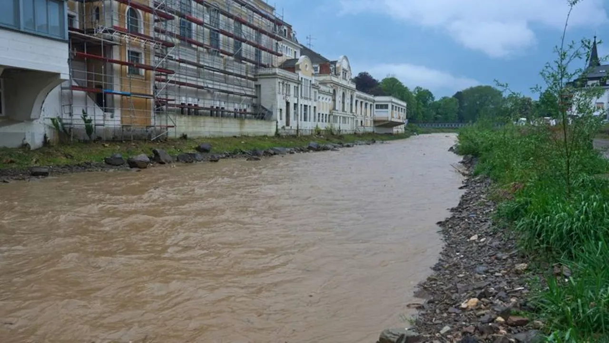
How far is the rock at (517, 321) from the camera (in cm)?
485.9
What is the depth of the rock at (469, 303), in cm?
580.1
